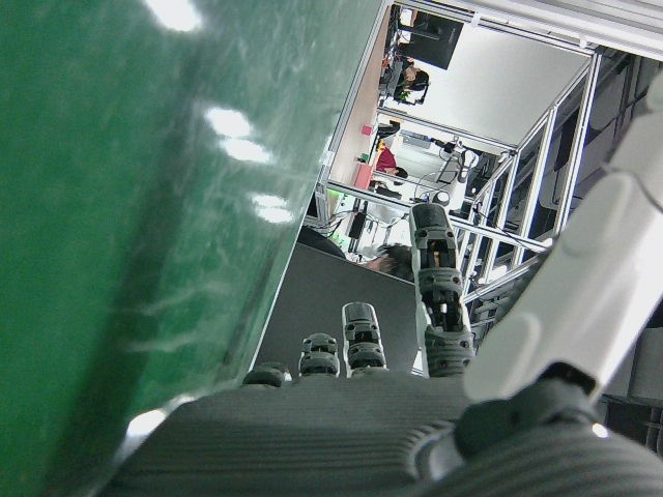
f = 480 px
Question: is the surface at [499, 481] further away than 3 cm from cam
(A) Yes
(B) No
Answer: (A)

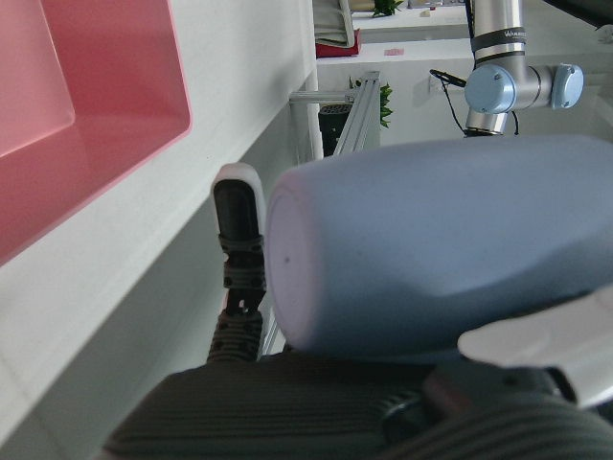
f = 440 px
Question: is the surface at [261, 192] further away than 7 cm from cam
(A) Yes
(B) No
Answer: (A)

